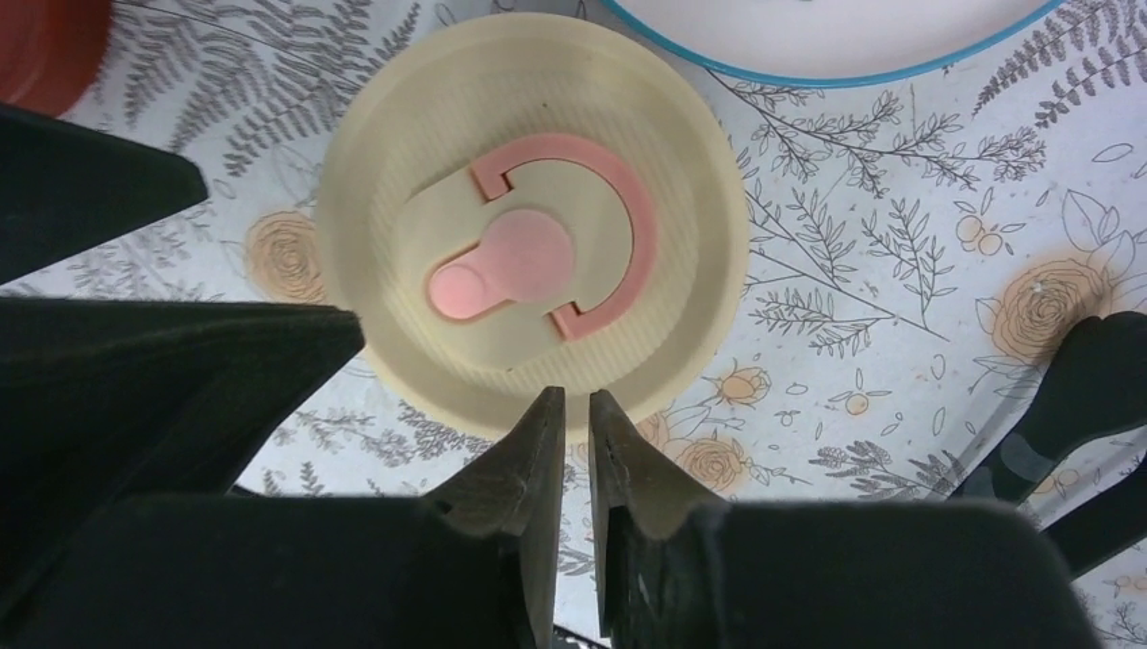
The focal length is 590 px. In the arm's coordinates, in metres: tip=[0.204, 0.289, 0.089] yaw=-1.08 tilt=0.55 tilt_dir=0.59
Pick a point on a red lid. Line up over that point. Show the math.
Red lid: pixel (53, 30)
Going straight down, the gripper lands at: (580, 372)
Error right in the image ≈ -0.172 m
Error up in the image ≈ 0.099 m
Image right, in the arm's axes = (cos(yaw), sin(yaw)) = (cos(-1.08), sin(-1.08)) = (0.471, -0.882)
Image up, in the arm's axes = (-sin(yaw), cos(yaw)) = (0.882, 0.471)
Move = error right × image right + error up × image up = -0.172 × (0.471, -0.882) + 0.099 × (0.882, 0.471) = (0.006, 0.198) m
New position = tip + move = (0.204, 0.289) + (0.006, 0.198) = (0.210, 0.487) m
Distance to move = √(0.006² + 0.198²) = 0.198 m
Lined up before the move (within 0.02 m)? 0.198 ≥ 0.02, so no
